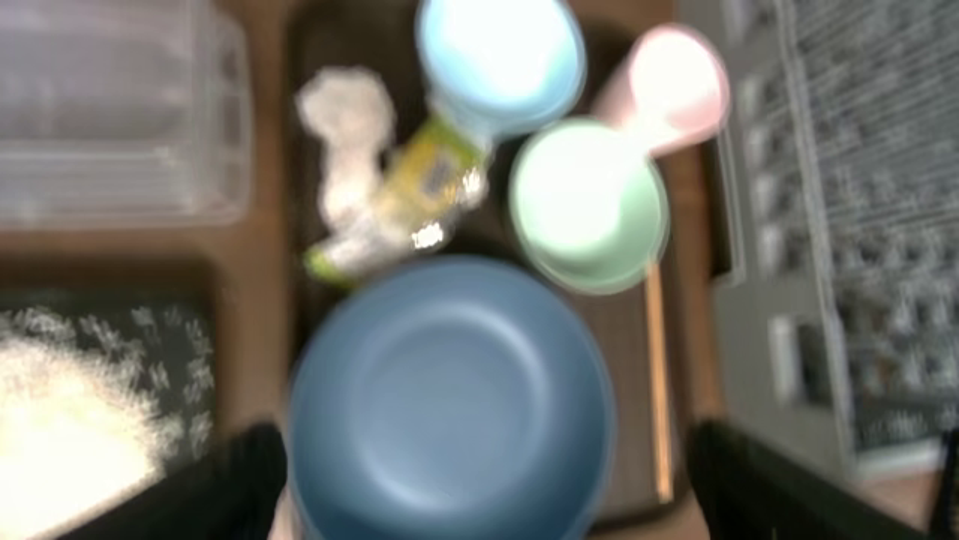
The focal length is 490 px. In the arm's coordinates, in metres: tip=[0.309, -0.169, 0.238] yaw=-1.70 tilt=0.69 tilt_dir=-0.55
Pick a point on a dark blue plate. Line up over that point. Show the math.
Dark blue plate: at (454, 426)
Going straight down, the gripper lands at: (364, 377)
Gap right in the image ≈ 0.063 m
Gap up in the image ≈ -0.033 m
Image right, in the arm's axes = (cos(yaw), sin(yaw)) = (cos(-1.70), sin(-1.70)) = (-0.129, -0.992)
Image up, in the arm's axes = (-sin(yaw), cos(yaw)) = (0.992, -0.129)
Move = gap right * image right + gap up * image up = 0.063 * (-0.129, -0.992) + (-0.033) * (0.992, -0.129) = (-0.041, -0.058) m
Goal = tip + move = (0.309, -0.169) + (-0.041, -0.058) = (0.268, -0.227) m
Length of the move = sqrt((-0.041)^2 + (-0.058)^2) = 0.071 m
Lined up before moving (within 0.02 m)? 0.071 >= 0.02, so no
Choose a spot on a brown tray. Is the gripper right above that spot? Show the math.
Brown tray: at (348, 32)
Going straight down, the gripper lands at: (364, 377)
Gap right in the image ≈ -0.024 m
Gap up in the image ≈ 0.247 m
Image right, in the arm's axes = (cos(yaw), sin(yaw)) = (cos(-1.70), sin(-1.70)) = (-0.129, -0.992)
Image up, in the arm's axes = (-sin(yaw), cos(yaw)) = (0.992, -0.129)
Move = gap right * image right + gap up * image up = -0.024 * (-0.129, -0.992) + 0.247 * (0.992, -0.129) = (0.248, -0.008) m
Goal = tip + move = (0.309, -0.169) + (0.248, -0.008) = (0.557, -0.177) m
Length of the move = sqrt(0.248^2 + (-0.008)^2) = 0.248 m
Lined up (within 0.02 m)? 0.248 >= 0.02, so no
